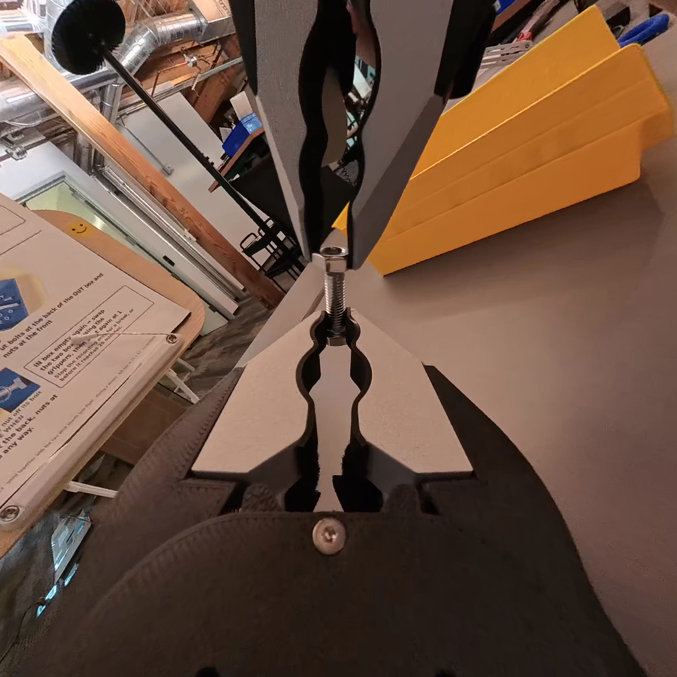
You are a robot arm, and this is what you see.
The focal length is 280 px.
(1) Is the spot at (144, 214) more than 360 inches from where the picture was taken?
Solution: no
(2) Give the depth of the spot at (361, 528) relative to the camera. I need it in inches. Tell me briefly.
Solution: 2.0 inches.
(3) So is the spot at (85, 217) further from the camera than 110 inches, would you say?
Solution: yes
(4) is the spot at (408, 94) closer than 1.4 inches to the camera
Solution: no
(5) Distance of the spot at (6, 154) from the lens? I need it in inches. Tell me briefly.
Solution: It's 110.5 inches away.
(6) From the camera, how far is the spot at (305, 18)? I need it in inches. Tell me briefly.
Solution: Its depth is about 3.7 inches.
